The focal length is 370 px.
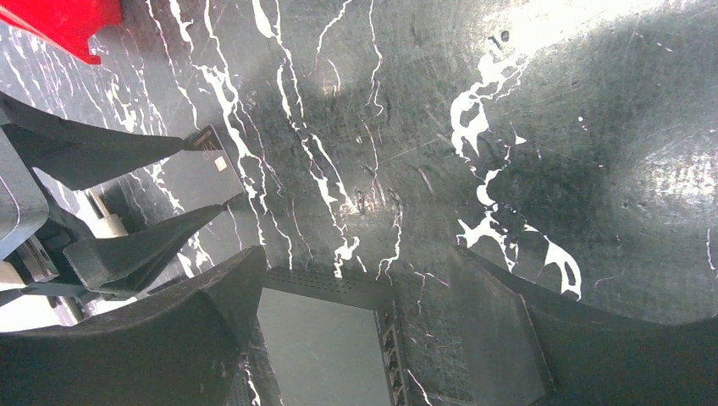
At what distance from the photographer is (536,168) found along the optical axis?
0.487 feet

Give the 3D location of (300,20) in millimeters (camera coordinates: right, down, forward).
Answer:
(-30, -94, 184)

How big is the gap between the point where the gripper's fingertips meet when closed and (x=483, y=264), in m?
0.05

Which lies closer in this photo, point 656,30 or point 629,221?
point 656,30

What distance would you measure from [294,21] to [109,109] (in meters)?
0.23

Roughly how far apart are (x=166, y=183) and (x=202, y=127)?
3.23 inches

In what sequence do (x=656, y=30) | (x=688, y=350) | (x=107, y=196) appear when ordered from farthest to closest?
1. (x=107, y=196)
2. (x=656, y=30)
3. (x=688, y=350)

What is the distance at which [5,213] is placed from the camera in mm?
149

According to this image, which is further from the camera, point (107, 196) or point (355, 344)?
point (107, 196)

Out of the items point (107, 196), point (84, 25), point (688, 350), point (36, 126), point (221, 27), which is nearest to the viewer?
point (688, 350)

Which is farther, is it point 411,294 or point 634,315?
point 411,294

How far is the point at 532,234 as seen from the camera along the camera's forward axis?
15.8cm

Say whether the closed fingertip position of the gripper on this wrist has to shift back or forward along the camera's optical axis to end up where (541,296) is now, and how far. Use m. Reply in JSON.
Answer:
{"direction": "back", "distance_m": 0.061}

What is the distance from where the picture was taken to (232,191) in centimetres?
26.2

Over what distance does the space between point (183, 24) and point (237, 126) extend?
0.237ft

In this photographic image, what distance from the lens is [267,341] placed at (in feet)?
0.85

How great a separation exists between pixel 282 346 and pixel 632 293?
0.20 m

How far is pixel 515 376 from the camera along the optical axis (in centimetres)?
8.4

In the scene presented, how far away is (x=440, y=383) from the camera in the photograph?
218 millimetres

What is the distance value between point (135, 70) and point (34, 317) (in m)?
0.73

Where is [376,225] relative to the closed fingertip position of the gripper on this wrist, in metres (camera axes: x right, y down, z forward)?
(0.011, -0.009, 0.054)

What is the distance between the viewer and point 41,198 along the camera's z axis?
0.16 metres

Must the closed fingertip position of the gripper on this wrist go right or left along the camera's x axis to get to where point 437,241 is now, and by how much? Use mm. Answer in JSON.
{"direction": "right", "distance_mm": 41}

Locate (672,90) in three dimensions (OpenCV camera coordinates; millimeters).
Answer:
(102, -38, 118)

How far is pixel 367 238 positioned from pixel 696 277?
0.14 m

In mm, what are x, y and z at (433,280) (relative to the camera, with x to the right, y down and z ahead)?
(39, 39, 194)

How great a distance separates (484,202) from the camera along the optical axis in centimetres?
16.5
